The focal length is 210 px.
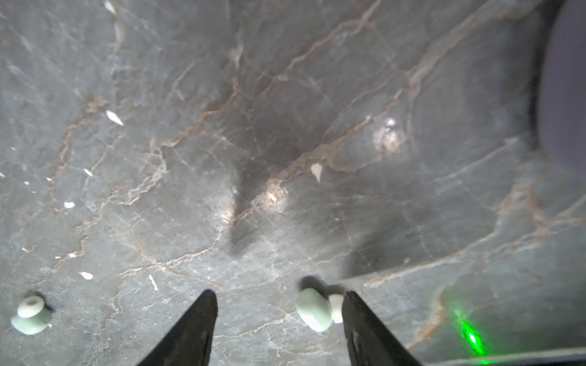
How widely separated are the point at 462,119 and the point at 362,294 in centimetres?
8.8

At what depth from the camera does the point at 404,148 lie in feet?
0.235

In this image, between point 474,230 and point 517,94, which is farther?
point 474,230

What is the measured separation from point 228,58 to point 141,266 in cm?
11.9

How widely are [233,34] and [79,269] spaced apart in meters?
0.160

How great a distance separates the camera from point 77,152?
0.088m

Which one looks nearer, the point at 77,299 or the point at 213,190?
the point at 213,190

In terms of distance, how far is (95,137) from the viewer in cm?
8.3

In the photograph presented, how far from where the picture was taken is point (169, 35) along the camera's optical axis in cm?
6.4

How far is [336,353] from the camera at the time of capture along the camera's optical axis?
141 mm

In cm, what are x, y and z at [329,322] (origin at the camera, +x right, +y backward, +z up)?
(2.6, -10.7, -6.8)

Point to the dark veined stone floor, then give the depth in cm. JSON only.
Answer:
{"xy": [285, 127], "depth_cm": 7.3}

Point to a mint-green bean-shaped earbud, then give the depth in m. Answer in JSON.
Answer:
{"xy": [313, 310], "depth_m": 0.104}

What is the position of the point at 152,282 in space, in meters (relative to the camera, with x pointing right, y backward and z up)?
(-0.079, -0.126, -0.057)

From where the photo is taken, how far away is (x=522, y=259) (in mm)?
88

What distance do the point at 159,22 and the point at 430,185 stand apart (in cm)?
10.5

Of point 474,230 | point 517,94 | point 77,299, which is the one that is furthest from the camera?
point 77,299

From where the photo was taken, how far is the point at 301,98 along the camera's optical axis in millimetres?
68

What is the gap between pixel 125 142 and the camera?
0.083 m
